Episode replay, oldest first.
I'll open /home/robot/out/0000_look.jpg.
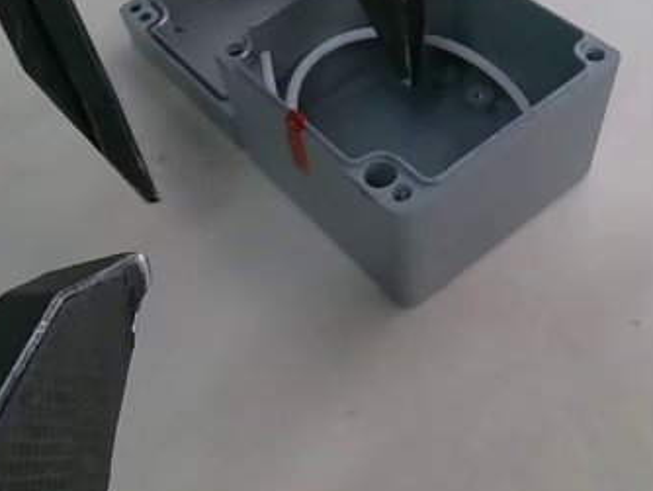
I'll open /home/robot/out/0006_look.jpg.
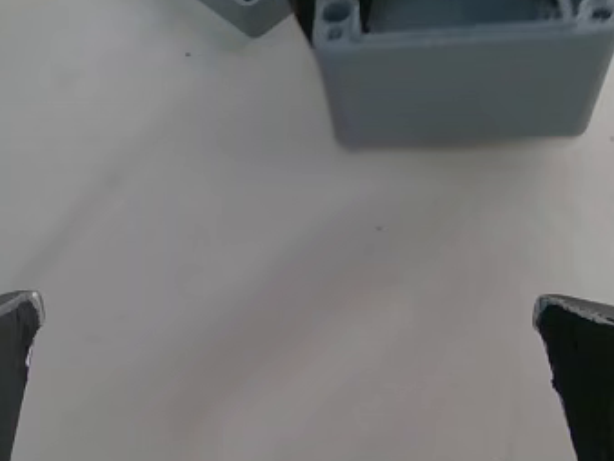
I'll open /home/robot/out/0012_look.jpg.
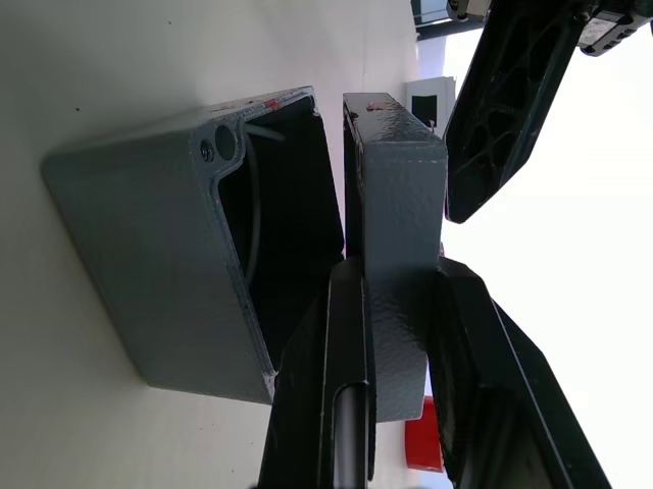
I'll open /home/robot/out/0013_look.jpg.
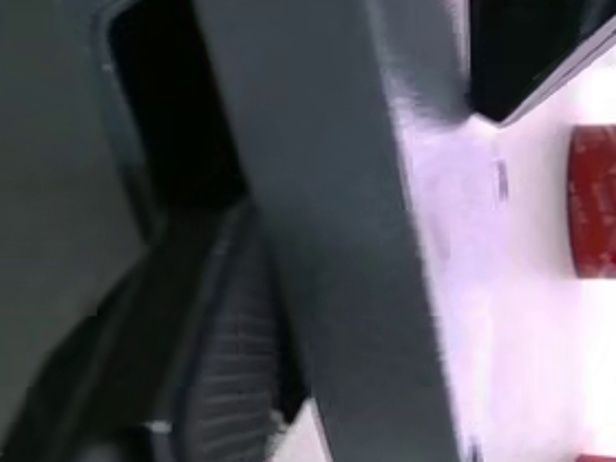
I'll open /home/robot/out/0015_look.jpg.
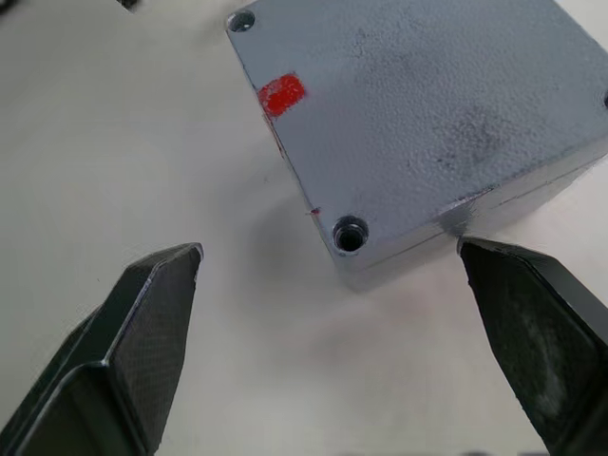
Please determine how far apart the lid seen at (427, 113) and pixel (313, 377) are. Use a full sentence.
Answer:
Going straight from the lid seen at (427, 113) to pixel (313, 377) covers 0.095 m.
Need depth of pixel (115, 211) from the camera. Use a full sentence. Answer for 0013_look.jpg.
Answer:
The estimated depth of pixel (115, 211) from the camera is 0.086 m.
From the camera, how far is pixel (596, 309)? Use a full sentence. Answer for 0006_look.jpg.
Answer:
Looking through the camera, pixel (596, 309) is about 0.094 m away.
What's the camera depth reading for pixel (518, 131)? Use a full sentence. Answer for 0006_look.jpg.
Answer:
The camera sees pixel (518, 131) at a depth of 0.215 m.
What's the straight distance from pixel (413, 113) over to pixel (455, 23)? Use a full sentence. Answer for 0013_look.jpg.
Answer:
The direct distance between pixel (413, 113) and pixel (455, 23) works out to 0.033 m.
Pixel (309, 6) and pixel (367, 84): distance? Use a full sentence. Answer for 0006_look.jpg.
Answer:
Pixel (367, 84) lies at a distance from pixel (309, 6) of about 0.030 m.
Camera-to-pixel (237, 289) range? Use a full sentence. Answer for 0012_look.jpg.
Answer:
From where the picture was taken, pixel (237, 289) is about 0.090 m away.
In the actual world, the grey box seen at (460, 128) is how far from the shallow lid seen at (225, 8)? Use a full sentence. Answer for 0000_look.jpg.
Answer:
The direct distance between the grey box seen at (460, 128) and the shallow lid seen at (225, 8) works out to 0.107 m.
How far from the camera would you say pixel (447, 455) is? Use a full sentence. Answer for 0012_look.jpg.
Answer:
The depth of pixel (447, 455) is 0.070 m.
